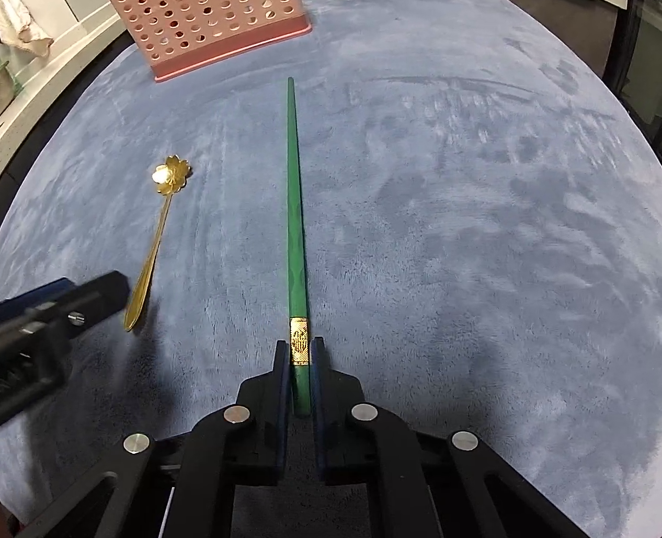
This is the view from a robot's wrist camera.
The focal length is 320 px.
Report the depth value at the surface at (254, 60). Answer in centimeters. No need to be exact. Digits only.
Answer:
26
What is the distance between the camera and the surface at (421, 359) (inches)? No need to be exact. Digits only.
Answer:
5
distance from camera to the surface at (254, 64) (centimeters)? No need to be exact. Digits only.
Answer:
26
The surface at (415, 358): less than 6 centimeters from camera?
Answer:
no
